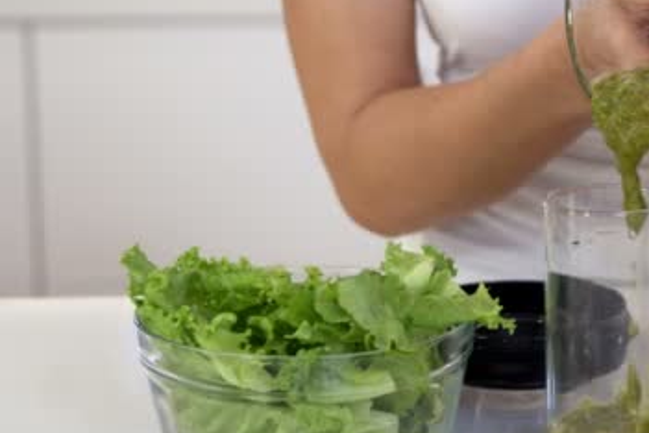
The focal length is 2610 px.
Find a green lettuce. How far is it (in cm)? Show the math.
Position in the image: (293, 356)
Edge pixels: (156, 348), (511, 326)
Size in the image = √((511 − 156)² + (348 − 326)²) = 356 px
Actual size ≈ 17.3 cm
Distance from the camera = focal length × actual size / size in the image = 2610 × 17.3 / 356 = 126.8 cm
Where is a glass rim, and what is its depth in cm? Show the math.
Position in the image: (296, 356)
Edge pixels: (141, 334), (474, 330)
Size in the image = √((474 − 141)² + (334 − 330)²) = 333 px
Actual size ≈ 16.6 cm
Distance from the camera = focal length × actual size / size in the image = 2610 × 16.6 / 333 = 130.1 cm
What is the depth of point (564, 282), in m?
1.254
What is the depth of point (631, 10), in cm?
123.6
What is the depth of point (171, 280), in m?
1.303
